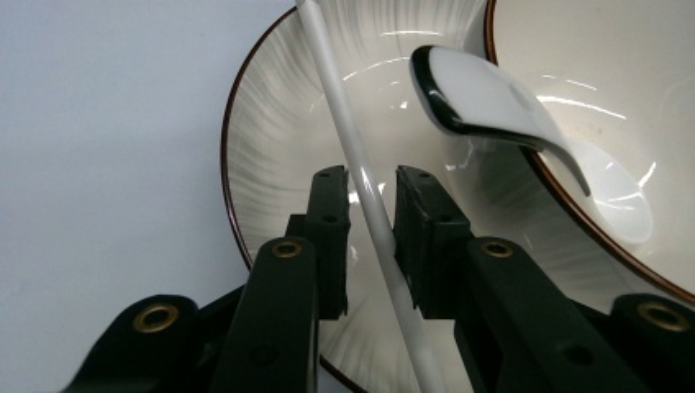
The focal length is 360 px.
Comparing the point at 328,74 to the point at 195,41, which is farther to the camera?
the point at 195,41

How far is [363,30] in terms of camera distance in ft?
0.517

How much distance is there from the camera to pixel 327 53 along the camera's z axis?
5.19 inches

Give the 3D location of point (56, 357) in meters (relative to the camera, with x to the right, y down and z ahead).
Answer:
(-0.087, 0.048, 0.105)

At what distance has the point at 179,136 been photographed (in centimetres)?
14.2

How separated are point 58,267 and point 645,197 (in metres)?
0.209

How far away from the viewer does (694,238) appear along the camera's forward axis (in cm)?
12.7

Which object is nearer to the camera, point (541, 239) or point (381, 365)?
point (541, 239)

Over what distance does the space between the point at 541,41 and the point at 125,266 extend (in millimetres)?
164

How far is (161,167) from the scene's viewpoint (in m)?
0.136

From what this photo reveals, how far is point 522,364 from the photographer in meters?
0.048

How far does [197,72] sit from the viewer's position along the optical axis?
15.6cm

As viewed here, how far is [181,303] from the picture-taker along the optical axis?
0.061 metres

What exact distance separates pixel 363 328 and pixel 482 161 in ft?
0.196

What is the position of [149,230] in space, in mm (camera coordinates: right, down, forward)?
(-70, 12, 126)

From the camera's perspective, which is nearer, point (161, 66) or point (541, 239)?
point (541, 239)

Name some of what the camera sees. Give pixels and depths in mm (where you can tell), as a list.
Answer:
- thin white stick (345, 115)
- white saucer (279, 140): 132 mm
- white spoon (482, 99): 55 mm

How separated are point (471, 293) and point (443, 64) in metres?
0.042
